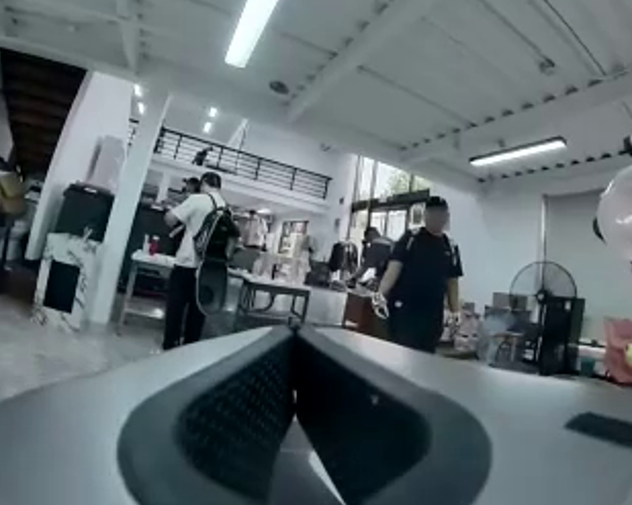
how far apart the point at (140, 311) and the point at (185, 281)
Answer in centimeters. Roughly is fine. 66 cm
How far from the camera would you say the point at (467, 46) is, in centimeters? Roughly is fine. 193 cm
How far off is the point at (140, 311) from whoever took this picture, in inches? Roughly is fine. 104 in
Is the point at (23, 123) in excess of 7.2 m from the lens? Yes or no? no
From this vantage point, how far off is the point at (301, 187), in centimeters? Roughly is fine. 563 cm
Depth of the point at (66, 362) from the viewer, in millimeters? 1754 mm
